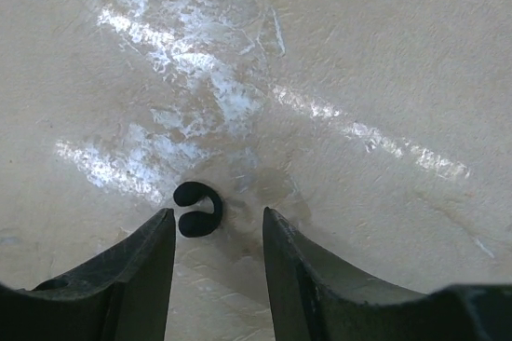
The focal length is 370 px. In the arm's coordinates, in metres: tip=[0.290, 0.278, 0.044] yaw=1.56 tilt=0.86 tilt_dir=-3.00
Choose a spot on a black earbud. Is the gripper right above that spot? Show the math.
Black earbud: at (196, 223)
Where the gripper would land: (228, 207)
Offset right in the image ≈ -0.015 m
Offset up in the image ≈ -0.007 m
Image right, in the arm's axes = (cos(yaw), sin(yaw)) = (cos(1.56), sin(1.56)) = (0.011, 1.000)
Image up, in the arm's axes = (-sin(yaw), cos(yaw)) = (-1.000, 0.011)
Move = offset right × image right + offset up × image up = -0.015 × (0.011, 1.000) + (-0.007) × (-1.000, 0.011) = (0.007, -0.015) m
New position = tip + move = (0.290, 0.278) + (0.007, -0.015) = (0.297, 0.263) m
Length of the move = √(0.007² + (-0.015)²) = 0.017 m
Lined up (within 0.02 m)? 0.017 < 0.02, so yes
